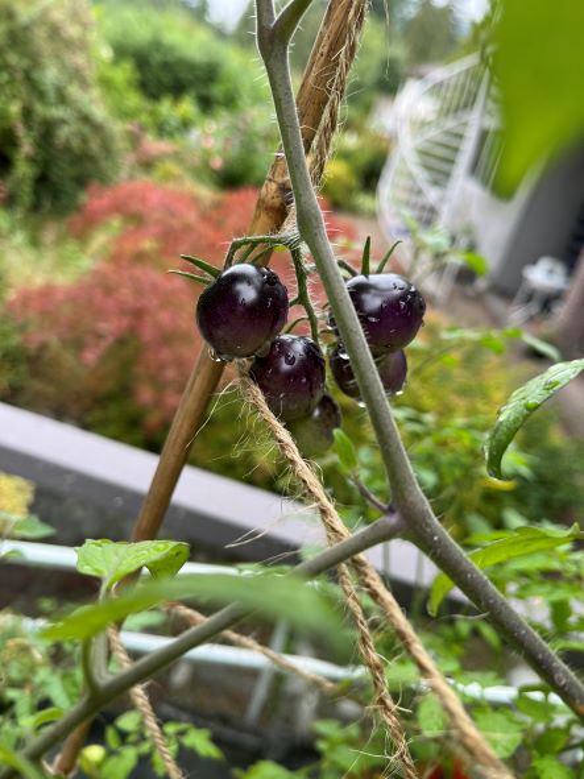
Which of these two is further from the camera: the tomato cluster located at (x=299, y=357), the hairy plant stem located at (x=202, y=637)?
the tomato cluster
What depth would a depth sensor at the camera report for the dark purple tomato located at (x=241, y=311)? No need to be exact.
approximately 373 mm
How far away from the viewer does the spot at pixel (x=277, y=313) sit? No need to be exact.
approximately 381 mm
